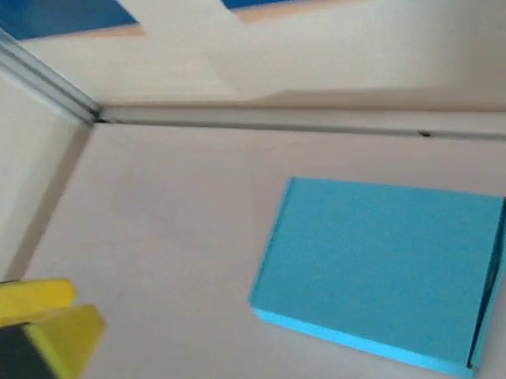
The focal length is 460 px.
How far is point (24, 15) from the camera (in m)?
0.531
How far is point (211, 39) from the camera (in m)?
0.456
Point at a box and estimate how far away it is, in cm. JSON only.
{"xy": [386, 270], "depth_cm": 35.9}
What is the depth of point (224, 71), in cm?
50.3
